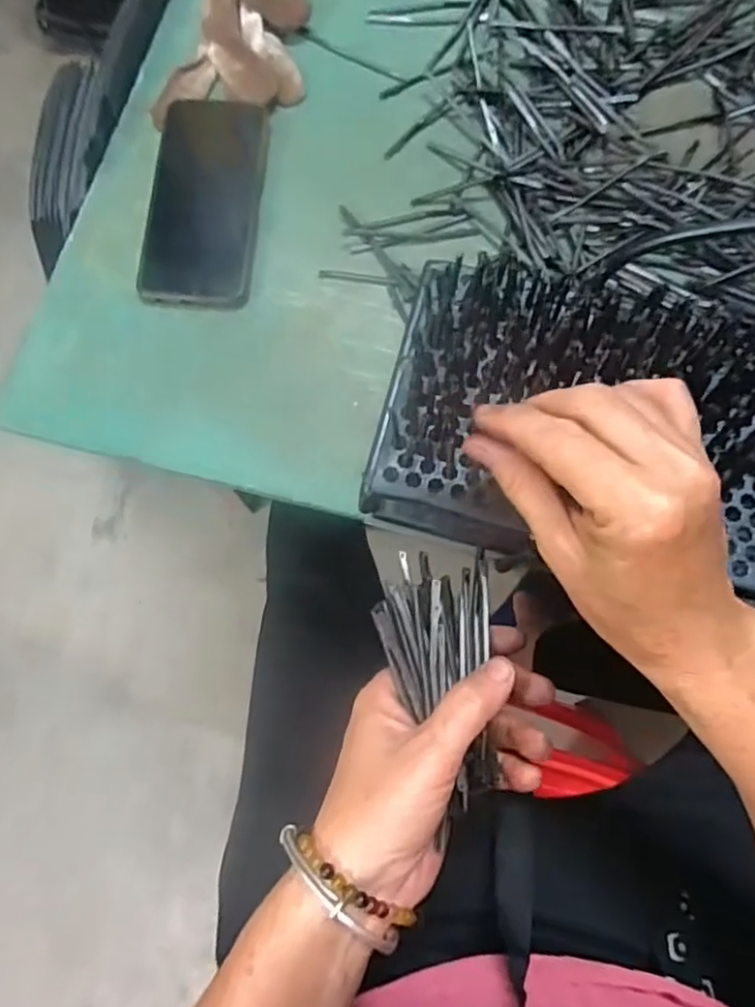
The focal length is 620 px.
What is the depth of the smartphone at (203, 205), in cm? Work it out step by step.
Edges: (219, 100), (191, 305)
Actual size across the view: about 14.9 cm
Size in pixels = sqrt((219 - 191)^2 + (305 - 100)^2) = 207 px
Depth = focal length * actual size / size in pixels = 620 * 14.9 / 207 = 44.6 cm
